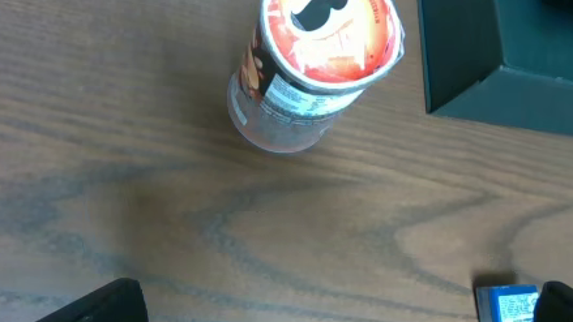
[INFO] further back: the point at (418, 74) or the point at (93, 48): point at (418, 74)
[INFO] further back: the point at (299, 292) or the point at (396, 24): point at (299, 292)
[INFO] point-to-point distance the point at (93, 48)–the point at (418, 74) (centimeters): 22.2
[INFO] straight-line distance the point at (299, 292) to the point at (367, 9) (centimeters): 16.3
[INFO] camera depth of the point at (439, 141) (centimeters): 30.7
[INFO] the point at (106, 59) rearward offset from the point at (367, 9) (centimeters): 5.8
